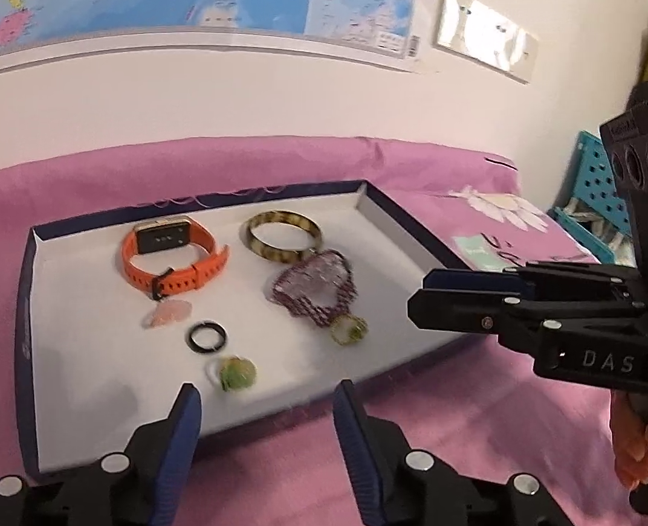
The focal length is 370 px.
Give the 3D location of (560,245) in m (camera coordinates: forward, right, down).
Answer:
(0.445, 0.332, -0.032)

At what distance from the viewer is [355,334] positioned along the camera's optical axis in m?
0.23

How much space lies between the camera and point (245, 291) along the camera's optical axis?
242 mm

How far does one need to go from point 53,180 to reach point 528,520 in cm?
37.5

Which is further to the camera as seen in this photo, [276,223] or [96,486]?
[276,223]

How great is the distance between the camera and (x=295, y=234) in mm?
311

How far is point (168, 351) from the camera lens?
18.9 cm

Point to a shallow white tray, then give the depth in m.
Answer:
(70, 331), 0.180 m

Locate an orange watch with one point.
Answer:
(170, 260)

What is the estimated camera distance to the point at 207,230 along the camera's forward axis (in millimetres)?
256

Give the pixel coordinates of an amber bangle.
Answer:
(284,235)

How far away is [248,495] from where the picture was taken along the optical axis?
14.0cm

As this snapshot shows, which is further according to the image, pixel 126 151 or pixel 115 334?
pixel 126 151

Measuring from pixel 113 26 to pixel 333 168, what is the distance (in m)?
0.28

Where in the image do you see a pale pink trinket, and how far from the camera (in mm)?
[165,314], 204 mm

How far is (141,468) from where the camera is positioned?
0.07 metres

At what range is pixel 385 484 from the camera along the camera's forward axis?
7.1 cm

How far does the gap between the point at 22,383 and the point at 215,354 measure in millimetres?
107

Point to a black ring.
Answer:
(207, 337)

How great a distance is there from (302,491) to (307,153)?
0.33 meters

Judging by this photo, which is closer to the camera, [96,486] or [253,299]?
[96,486]

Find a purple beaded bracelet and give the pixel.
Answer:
[314,287]

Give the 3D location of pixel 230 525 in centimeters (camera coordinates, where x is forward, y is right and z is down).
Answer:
(12.7, -3.6, 11.2)
